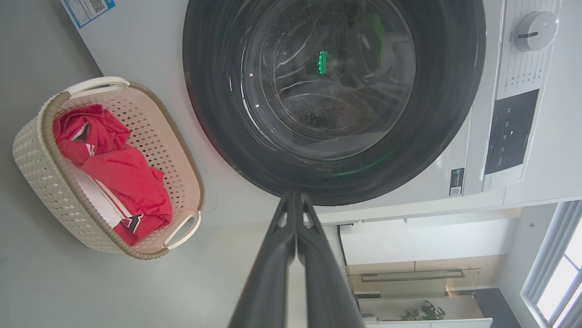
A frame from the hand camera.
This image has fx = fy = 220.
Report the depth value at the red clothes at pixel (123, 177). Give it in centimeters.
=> 36.1 cm
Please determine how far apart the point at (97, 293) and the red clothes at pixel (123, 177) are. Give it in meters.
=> 0.227 m
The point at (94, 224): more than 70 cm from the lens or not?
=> no
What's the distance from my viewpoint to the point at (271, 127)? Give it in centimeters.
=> 47.7 cm
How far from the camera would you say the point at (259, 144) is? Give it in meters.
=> 0.467 m
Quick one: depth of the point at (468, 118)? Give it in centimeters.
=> 39.4 cm
